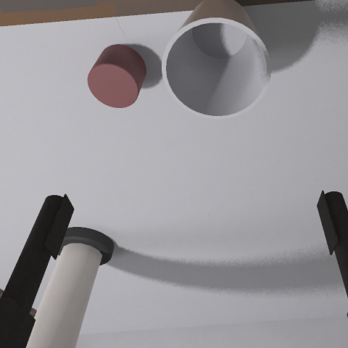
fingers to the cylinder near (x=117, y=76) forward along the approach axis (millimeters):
160
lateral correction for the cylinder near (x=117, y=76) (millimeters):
74 left
